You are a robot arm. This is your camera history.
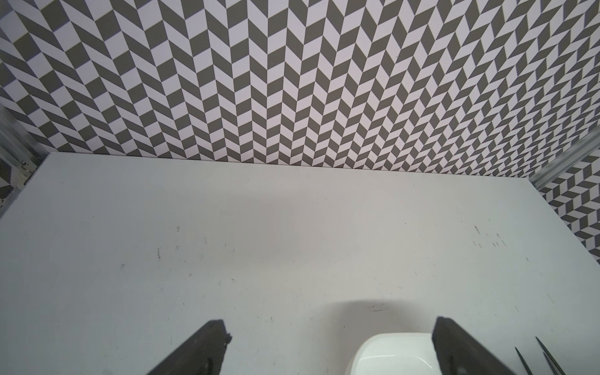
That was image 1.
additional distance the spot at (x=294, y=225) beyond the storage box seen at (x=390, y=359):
0.113m.
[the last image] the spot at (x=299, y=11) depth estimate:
0.317m.
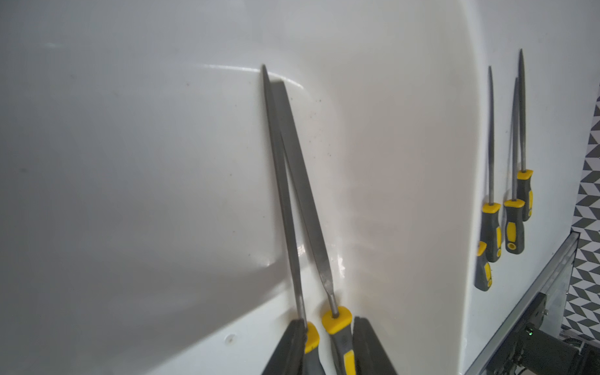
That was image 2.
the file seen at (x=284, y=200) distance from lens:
0.104m.
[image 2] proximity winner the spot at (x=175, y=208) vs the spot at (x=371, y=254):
The spot at (x=175, y=208).
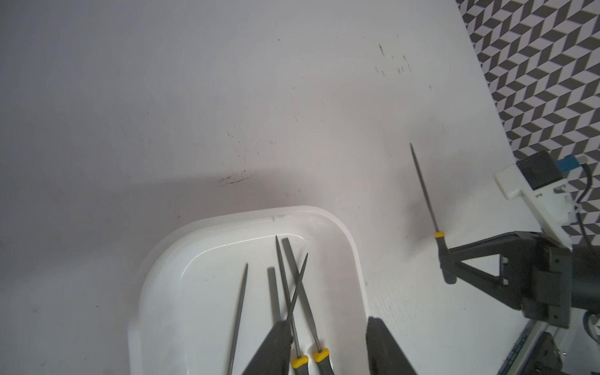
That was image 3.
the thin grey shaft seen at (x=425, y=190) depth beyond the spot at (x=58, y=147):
0.154m.
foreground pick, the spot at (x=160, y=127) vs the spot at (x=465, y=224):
The spot at (x=160, y=127).
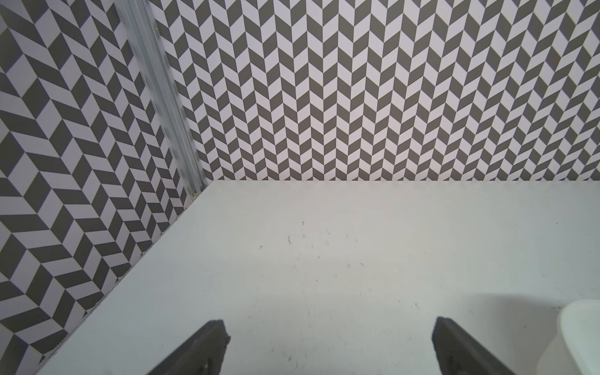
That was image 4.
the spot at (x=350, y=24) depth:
0.372m.
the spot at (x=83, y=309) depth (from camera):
0.301m.
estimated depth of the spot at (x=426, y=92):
0.408m.
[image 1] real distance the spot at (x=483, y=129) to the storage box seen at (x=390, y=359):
0.511m.
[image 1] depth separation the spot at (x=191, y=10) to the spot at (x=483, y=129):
0.189m.
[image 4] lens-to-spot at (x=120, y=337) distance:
0.229m.
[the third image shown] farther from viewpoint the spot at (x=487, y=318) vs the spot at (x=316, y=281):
The spot at (x=487, y=318).
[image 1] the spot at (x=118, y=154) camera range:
0.453m.
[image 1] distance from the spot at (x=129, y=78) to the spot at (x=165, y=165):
0.146m.
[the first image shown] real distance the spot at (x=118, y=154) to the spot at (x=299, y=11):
0.420m.
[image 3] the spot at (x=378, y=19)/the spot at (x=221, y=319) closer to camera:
The spot at (x=221, y=319).
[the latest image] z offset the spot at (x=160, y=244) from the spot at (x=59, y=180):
0.059m.
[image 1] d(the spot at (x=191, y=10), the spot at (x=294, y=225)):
0.334m.
